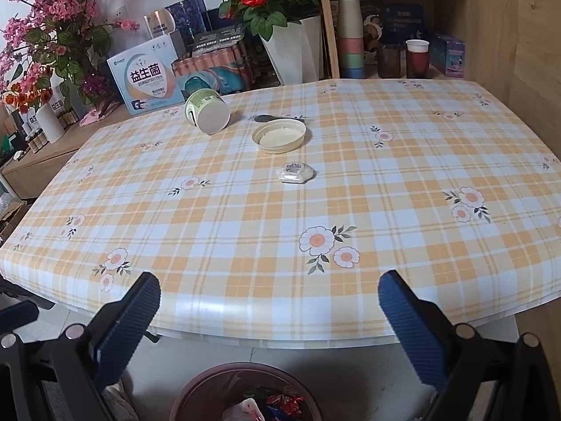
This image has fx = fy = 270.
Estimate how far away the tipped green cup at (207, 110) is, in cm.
49.3
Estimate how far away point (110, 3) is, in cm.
79.8
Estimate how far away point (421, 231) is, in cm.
26.8
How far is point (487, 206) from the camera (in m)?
0.265
